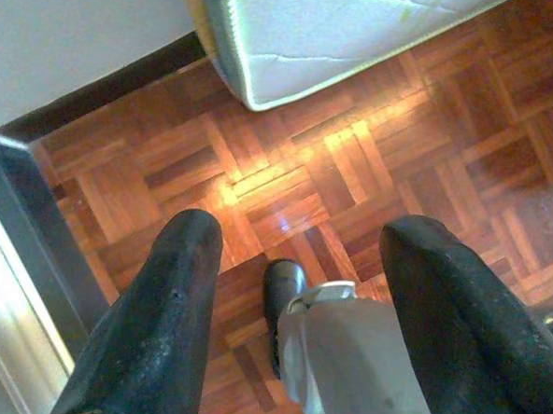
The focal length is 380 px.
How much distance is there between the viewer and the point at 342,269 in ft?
2.18

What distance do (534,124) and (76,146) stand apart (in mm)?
818

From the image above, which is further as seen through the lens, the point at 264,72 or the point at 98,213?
the point at 98,213

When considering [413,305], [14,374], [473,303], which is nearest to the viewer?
[473,303]

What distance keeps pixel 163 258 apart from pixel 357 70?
0.64 meters

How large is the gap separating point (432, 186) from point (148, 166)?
498mm

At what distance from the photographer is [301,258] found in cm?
66.0

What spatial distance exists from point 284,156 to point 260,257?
18.1cm

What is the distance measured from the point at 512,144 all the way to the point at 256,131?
1.525 feet

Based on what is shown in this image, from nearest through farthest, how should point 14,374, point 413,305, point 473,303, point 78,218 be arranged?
point 473,303 < point 413,305 < point 14,374 < point 78,218

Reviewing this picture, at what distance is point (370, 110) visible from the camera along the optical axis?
66.7 centimetres

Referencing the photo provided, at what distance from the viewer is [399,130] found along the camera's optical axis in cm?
67.1

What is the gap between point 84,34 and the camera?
0.45 meters

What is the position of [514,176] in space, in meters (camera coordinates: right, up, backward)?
(0.432, 0.055, -0.688)

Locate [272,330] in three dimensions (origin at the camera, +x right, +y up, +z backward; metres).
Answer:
(-0.008, -0.206, -0.630)

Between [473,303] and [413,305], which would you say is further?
[413,305]

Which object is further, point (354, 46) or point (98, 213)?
point (98, 213)

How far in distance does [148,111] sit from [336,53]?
329 mm

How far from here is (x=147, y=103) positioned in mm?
646

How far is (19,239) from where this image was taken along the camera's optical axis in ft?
1.81

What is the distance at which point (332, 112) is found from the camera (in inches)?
26.08

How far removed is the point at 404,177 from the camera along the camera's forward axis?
0.67m

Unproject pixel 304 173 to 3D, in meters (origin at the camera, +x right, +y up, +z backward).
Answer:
(0.048, 0.058, -0.659)
